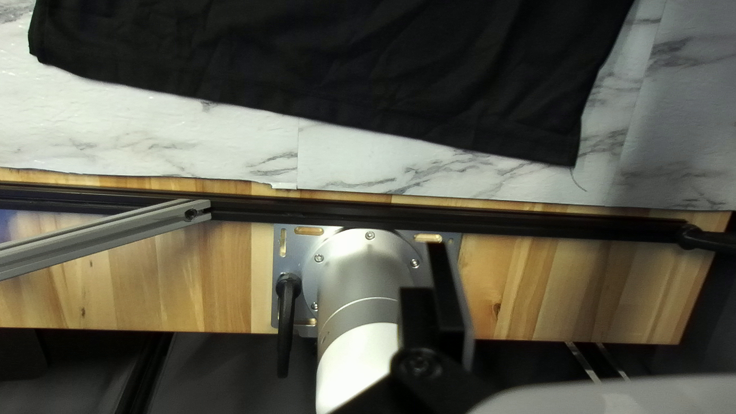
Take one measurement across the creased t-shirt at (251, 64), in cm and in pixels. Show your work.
Real size ≈ 46.2 cm
Edges: (49, 64), (601, 64)
Size in the image = 601 - 49 = 552 px
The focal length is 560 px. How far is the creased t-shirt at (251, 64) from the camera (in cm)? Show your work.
Distance from the camera = focal length * real size / size in the image = 560 * 46.2 / 552 = 46.9 cm
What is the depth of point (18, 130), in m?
0.478
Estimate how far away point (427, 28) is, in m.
0.466
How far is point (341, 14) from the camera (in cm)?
45.6
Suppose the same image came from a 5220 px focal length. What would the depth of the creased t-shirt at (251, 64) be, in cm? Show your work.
Distance from the camera = focal length * real size / size in the image = 5220 * 46.2 / 552 = 436.9 cm
